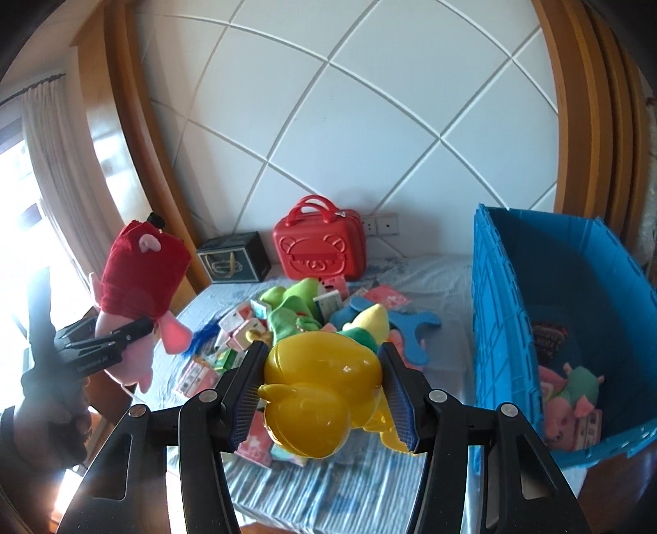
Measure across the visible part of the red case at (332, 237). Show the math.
Actual span ≈ 29.3 cm
Opposite edges: (273, 237), (365, 237)
Span in pixels = 365 − 273 = 92 px
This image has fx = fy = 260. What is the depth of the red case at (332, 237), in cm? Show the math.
Depth = focal length × actual span ÷ span in pixels = 260 × 29.3 ÷ 92 = 82.8 cm
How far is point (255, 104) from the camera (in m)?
0.660
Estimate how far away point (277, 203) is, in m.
0.873
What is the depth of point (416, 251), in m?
0.909
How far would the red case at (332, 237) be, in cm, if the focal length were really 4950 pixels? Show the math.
Depth = focal length × actual span ÷ span in pixels = 4950 × 29.3 ÷ 92 = 1576.5 cm
